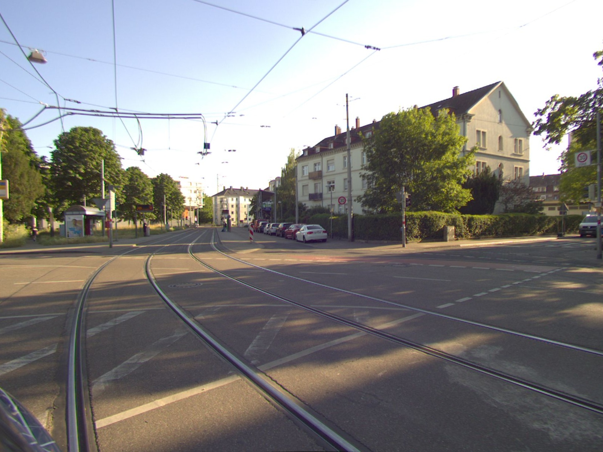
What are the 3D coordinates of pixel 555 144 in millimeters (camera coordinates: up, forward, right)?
(3941, 18333, 12707)

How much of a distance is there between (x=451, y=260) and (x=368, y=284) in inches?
264

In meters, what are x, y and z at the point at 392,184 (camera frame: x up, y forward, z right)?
(3.11, 28.58, 6.97)

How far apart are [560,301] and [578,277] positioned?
3783 mm

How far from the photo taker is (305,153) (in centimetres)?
6973

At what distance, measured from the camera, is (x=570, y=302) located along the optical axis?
257 inches

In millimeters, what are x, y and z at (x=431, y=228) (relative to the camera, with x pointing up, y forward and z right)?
(-131, 25136, 8810)

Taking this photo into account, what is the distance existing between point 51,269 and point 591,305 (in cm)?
1511

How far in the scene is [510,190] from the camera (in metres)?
39.8

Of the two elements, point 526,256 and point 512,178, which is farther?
point 512,178

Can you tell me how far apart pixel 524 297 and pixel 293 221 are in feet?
136

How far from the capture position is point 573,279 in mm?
9293

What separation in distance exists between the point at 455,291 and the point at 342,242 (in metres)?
21.6

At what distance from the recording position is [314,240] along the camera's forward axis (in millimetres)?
28243

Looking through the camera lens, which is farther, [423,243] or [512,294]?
[423,243]

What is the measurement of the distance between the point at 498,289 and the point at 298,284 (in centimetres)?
450

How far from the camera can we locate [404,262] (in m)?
14.1

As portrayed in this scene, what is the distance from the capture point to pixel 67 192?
1854 inches

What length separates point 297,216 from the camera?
45.2 meters

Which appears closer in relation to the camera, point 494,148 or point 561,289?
point 561,289

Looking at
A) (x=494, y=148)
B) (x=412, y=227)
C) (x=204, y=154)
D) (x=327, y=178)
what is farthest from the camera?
(x=327, y=178)

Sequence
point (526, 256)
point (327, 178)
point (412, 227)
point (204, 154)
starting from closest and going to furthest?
point (526, 256)
point (204, 154)
point (412, 227)
point (327, 178)

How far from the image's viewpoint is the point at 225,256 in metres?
17.6
